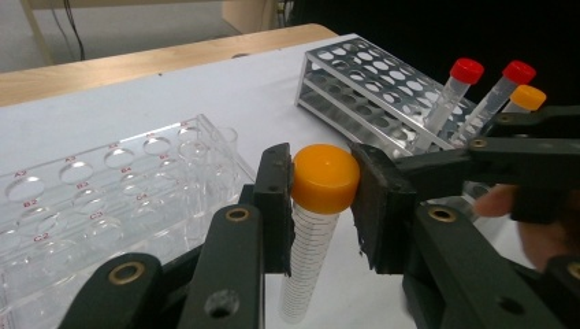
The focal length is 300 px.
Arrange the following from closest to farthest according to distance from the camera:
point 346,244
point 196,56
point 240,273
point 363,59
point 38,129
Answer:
point 240,273
point 346,244
point 38,129
point 363,59
point 196,56

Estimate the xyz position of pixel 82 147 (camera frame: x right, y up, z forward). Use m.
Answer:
(-0.195, 0.016, 0.277)

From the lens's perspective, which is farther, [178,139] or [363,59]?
[363,59]

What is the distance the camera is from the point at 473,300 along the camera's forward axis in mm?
43

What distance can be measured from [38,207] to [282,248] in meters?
0.154

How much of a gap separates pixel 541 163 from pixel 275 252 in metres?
0.118

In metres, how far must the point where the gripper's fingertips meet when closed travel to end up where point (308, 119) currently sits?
0.264

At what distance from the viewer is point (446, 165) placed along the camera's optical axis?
0.129 meters

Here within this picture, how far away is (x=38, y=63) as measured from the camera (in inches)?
57.26

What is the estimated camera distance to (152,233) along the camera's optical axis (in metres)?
0.158

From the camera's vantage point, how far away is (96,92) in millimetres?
332

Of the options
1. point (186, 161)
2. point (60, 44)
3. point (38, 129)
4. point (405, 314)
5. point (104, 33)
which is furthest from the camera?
point (104, 33)

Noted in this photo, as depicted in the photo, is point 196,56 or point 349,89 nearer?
point 349,89

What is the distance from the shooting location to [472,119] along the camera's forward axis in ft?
0.945

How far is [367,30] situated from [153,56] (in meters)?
0.974

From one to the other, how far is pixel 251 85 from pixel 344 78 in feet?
0.457

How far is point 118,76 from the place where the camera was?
0.395 meters

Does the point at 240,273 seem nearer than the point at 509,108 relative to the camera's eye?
Yes

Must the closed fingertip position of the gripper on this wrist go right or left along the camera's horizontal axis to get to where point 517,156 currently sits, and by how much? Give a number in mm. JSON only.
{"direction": "right", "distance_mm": 85}

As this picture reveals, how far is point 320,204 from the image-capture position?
8.5cm

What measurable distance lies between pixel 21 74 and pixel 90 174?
30.5 centimetres

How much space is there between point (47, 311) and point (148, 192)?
0.267 ft

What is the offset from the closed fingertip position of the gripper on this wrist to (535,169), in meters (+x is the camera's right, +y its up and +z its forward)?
(0.092, 0.000, 0.010)

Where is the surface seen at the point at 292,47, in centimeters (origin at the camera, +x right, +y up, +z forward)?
(0.4, 19.8, 50.2)

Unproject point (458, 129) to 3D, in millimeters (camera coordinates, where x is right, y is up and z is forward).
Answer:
(162, 34, 283)

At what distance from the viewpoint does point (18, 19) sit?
5.595 ft

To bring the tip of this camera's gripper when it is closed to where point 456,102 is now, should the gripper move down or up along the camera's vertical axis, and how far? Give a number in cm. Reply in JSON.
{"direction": "up", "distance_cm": 5.4}
